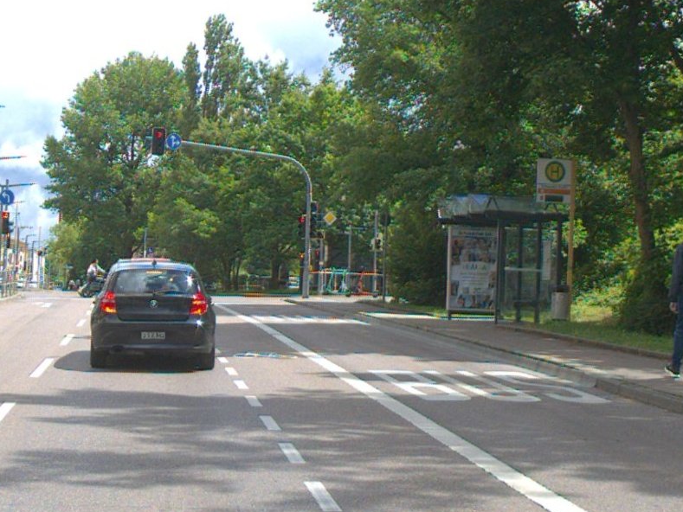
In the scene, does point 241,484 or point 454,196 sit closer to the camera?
point 241,484

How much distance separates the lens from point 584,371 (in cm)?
1871

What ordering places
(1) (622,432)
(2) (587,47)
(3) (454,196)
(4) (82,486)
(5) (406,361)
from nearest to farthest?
1. (4) (82,486)
2. (1) (622,432)
3. (5) (406,361)
4. (2) (587,47)
5. (3) (454,196)

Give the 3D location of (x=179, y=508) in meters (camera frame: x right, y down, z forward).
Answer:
(-0.99, 1.47, 8.49)

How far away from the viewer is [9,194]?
2100 inches

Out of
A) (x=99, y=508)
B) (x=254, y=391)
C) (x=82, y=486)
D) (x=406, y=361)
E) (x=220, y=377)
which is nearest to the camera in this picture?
(x=99, y=508)

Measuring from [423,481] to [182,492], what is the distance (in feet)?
5.90

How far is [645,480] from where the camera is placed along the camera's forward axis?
10.3 metres

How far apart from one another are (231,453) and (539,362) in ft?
34.5

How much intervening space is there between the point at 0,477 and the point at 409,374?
10.0 m

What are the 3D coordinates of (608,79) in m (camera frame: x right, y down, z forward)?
(5.11, -3.25, 27.61)

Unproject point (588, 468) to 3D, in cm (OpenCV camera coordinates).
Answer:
(185, 152, 1077)

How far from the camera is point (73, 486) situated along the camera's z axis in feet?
30.0

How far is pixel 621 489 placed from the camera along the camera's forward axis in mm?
9772

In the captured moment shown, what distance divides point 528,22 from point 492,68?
8.01 ft

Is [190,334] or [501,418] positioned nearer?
[501,418]

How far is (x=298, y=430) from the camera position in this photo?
12.6m

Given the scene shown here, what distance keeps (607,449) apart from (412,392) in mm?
4787

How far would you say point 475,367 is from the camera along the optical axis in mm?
20401

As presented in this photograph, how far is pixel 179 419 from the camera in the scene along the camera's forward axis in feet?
42.6

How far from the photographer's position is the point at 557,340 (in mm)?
24918

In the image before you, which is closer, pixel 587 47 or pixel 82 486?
pixel 82 486

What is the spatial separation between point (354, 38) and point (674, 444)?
28.1m
